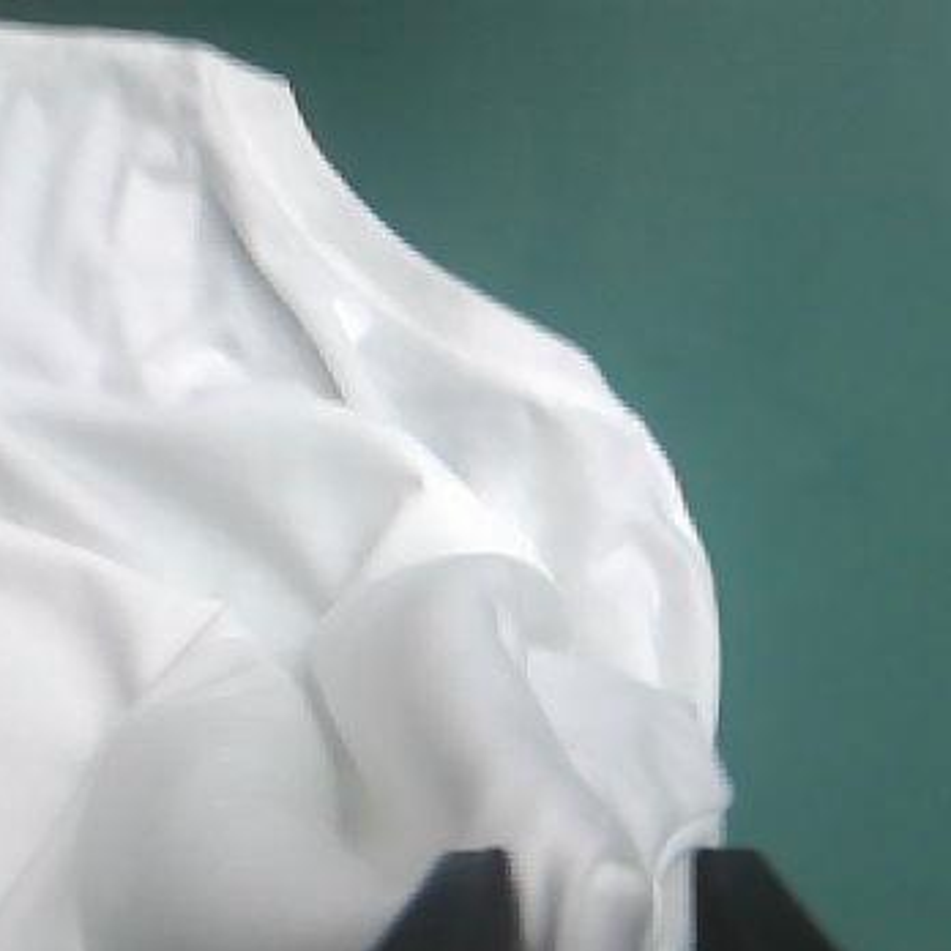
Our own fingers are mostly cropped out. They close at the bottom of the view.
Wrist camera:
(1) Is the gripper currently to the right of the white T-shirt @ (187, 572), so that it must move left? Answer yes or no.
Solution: yes
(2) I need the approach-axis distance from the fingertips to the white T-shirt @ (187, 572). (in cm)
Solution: around 26.4 cm
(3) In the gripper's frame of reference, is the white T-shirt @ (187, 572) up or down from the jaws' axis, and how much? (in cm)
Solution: 6.0 cm down
